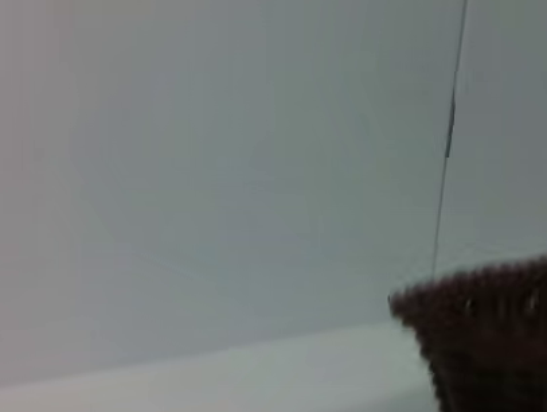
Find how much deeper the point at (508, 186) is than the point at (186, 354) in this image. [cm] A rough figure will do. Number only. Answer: 11
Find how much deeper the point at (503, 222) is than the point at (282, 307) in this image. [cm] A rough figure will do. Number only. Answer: 9
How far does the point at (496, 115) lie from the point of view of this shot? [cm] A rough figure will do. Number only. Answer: 63
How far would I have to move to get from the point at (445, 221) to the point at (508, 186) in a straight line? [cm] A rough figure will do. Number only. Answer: 7
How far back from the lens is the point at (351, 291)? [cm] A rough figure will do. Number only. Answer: 60
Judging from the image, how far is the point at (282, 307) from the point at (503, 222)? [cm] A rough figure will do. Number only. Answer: 21
